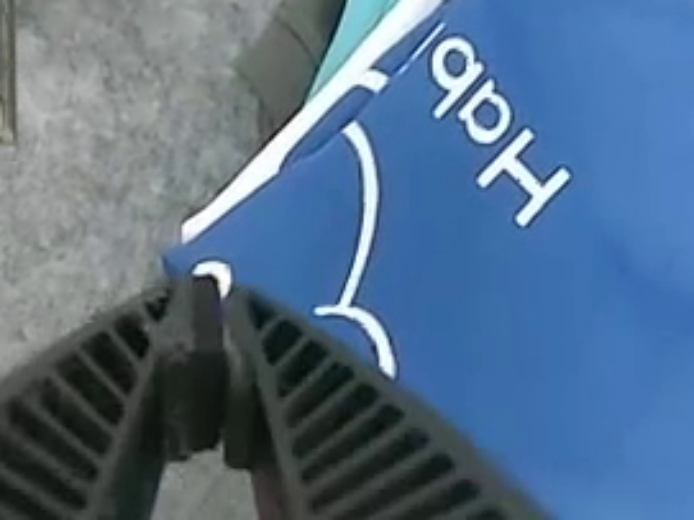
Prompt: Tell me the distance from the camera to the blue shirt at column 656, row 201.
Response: Roughly 293mm

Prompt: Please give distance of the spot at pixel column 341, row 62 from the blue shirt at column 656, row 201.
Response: Roughly 87mm

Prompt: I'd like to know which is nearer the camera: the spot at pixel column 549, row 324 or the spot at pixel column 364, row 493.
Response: The spot at pixel column 364, row 493

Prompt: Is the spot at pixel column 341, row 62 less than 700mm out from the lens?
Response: Yes

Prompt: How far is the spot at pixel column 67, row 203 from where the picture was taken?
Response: Roughly 306mm

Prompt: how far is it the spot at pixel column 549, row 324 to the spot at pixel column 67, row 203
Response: Roughly 128mm

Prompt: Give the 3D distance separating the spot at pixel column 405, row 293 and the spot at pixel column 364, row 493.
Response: Roughly 178mm

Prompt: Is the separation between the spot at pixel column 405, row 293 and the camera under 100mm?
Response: No

